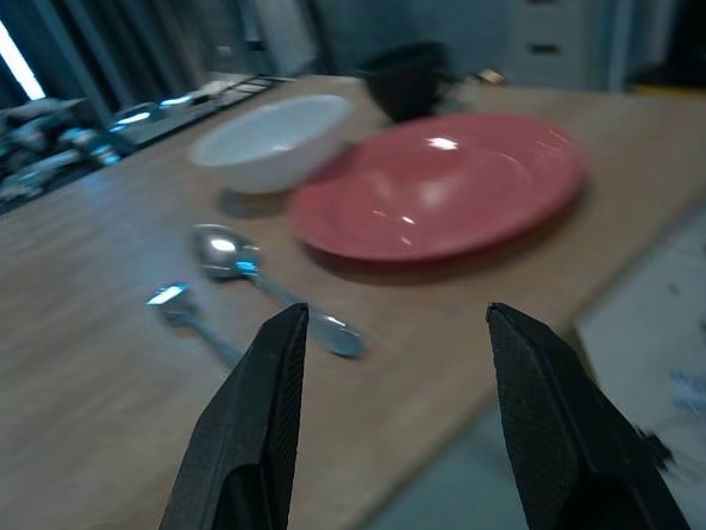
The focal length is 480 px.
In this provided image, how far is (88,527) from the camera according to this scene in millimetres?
276

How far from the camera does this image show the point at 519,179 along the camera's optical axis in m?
0.376

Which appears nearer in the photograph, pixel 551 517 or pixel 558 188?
pixel 551 517

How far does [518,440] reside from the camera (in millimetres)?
87

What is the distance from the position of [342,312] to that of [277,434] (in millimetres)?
275

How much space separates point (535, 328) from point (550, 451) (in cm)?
2.5

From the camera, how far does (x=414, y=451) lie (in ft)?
0.854

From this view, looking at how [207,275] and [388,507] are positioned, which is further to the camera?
[207,275]

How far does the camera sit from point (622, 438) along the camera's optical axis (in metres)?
0.069

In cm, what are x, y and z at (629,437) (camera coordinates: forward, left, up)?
(6.9, -3.9, -2.4)

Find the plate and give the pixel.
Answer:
(441, 185)

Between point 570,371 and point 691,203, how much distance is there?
0.341 m

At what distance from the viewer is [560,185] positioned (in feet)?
1.141

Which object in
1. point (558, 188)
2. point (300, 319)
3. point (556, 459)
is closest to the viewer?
point (556, 459)

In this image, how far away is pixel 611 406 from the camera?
7.4 cm

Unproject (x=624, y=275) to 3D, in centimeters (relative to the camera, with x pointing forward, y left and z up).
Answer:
(31.0, -17.2, -0.7)

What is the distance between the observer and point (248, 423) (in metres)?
0.070

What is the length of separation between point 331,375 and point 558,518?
0.776ft
